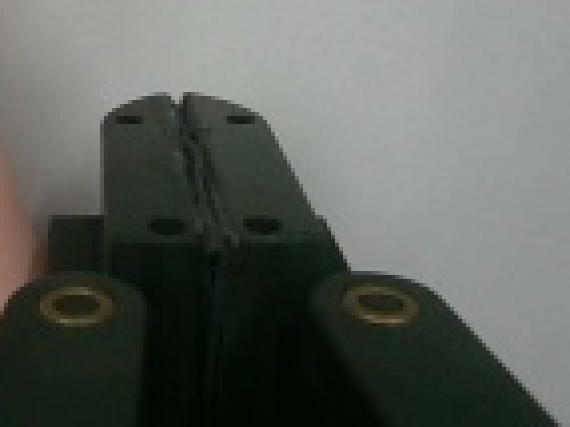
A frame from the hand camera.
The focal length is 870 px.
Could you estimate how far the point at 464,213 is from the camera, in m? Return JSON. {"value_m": 0.118}
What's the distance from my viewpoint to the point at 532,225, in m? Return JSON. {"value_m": 0.119}
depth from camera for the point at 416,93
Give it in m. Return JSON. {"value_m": 0.121}
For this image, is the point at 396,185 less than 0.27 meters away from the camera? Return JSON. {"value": true}
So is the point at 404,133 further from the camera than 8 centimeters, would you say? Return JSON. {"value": true}
